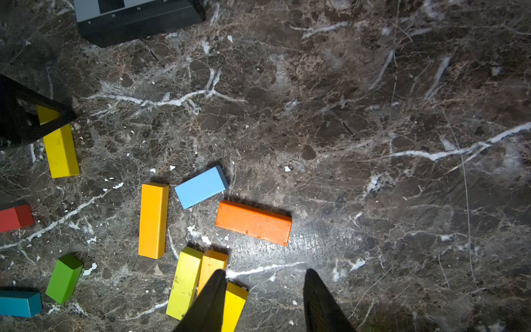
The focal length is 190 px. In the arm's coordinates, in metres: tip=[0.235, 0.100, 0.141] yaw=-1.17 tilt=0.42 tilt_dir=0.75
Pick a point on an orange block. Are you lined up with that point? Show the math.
Orange block: pixel (264, 225)
Spot straight below the gripper: (280, 206)
Error right in the image ≈ -0.018 m
Error up in the image ≈ -0.019 m
Image right, in the arm's axes = (cos(yaw), sin(yaw)) = (cos(-1.17), sin(-1.17)) = (0.390, -0.921)
Image up, in the arm's axes = (-sin(yaw), cos(yaw)) = (0.921, 0.390)
Move = error right × image right + error up × image up = -0.018 × (0.390, -0.921) + (-0.019) × (0.921, 0.390) = (-0.025, 0.009) m
New position = tip + move = (0.235, 0.100) + (-0.025, 0.009) = (0.210, 0.109) m
Distance to move = √((-0.025)² + 0.009²) = 0.027 m
Lined up (within 0.02 m)? 0.027 ≥ 0.02, so no
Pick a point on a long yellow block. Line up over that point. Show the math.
Long yellow block: pixel (153, 205)
Spot straight below the gripper: (280, 206)
Error right in the image ≈ -0.157 m
Error up in the image ≈ -0.002 m
Image right, in the arm's axes = (cos(yaw), sin(yaw)) = (cos(-1.17), sin(-1.17)) = (0.390, -0.921)
Image up, in the arm's axes = (-sin(yaw), cos(yaw)) = (0.921, 0.390)
Move = error right × image right + error up × image up = -0.157 × (0.390, -0.921) + (-0.002) × (0.921, 0.390) = (-0.063, 0.144) m
New position = tip + move = (0.235, 0.100) + (-0.063, 0.144) = (0.172, 0.244) m
Distance to move = √((-0.063)² + 0.144²) = 0.157 m
Already lined up (within 0.02 m)? 0.157 ≥ 0.02, so no
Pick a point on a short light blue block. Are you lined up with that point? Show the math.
Short light blue block: pixel (209, 183)
Spot straight below the gripper: (280, 206)
Error right in the image ≈ -0.084 m
Error up in the image ≈ 0.026 m
Image right, in the arm's axes = (cos(yaw), sin(yaw)) = (cos(-1.17), sin(-1.17)) = (0.390, -0.921)
Image up, in the arm's axes = (-sin(yaw), cos(yaw)) = (0.921, 0.390)
Move = error right × image right + error up × image up = -0.084 × (0.390, -0.921) + 0.026 × (0.921, 0.390) = (-0.009, 0.088) m
New position = tip + move = (0.235, 0.100) + (-0.009, 0.088) = (0.226, 0.188) m
Distance to move = √((-0.009)² + 0.088²) = 0.088 m
Lined up (within 0.02 m)? 0.088 ≥ 0.02, so no
